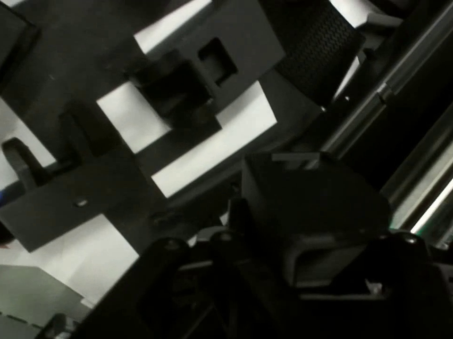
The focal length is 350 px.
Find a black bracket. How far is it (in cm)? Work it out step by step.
Position in the image: (222, 51)
Edges: (153, 108), (265, 15)
Apparent span = √((265 - 153)² + (108 - 15)²) = 146 px
Physical span ≈ 8.7 cm
Distance = focal length · physical span / apparent span = 350 · 8.7 / 146 = 20.9 cm
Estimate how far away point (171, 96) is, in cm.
21.7
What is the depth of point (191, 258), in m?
0.119
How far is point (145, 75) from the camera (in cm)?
19.1
